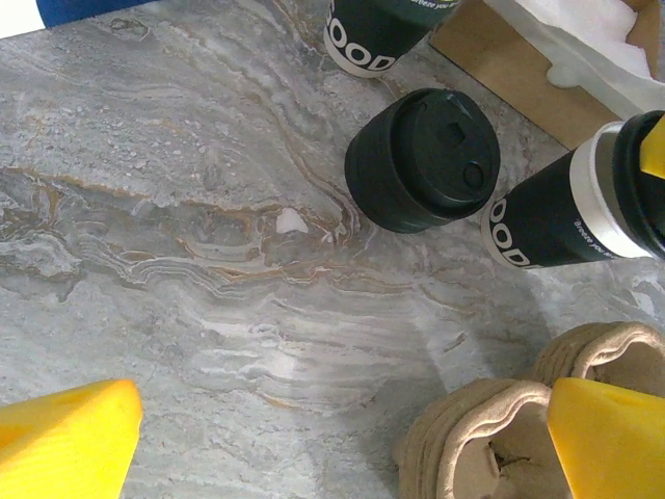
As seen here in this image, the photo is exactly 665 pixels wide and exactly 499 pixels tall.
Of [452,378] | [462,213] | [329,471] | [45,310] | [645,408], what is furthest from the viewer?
[452,378]

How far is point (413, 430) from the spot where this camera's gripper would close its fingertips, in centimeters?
14.5

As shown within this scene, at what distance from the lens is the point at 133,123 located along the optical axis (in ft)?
0.806

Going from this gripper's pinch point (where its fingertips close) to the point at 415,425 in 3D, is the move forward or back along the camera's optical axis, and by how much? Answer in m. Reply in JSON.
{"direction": "forward", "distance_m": 0.127}

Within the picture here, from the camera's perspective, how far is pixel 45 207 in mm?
217

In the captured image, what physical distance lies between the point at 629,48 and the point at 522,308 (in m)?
0.317

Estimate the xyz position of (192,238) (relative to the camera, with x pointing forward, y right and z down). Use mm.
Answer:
(243, -87, -7)

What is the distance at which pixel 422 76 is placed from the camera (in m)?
0.352

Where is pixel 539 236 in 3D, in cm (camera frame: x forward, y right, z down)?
(28.2, 14.0, -0.9)

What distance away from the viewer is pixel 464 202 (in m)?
0.253

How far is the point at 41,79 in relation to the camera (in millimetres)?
231

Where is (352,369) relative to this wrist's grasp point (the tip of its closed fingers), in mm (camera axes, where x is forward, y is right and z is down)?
(171, 8, 42)

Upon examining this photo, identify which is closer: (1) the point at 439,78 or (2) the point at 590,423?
(2) the point at 590,423

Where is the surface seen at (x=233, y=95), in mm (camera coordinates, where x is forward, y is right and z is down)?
(277, -71, -106)

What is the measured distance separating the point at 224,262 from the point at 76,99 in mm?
128

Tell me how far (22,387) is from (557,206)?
31.5 cm

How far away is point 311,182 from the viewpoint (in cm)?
28.4

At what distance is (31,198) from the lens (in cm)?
21.5

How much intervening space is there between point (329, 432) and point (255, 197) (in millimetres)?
155

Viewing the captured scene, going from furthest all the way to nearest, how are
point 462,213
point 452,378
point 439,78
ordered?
point 439,78
point 452,378
point 462,213

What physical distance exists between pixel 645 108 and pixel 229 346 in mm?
362

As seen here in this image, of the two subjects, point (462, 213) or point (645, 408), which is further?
point (462, 213)

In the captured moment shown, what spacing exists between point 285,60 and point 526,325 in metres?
0.280

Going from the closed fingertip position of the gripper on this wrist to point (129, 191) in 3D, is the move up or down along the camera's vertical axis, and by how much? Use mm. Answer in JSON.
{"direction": "up", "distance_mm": 69}

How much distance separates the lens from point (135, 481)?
0.204 meters

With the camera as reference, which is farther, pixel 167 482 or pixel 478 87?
pixel 478 87

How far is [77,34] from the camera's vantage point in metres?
0.245
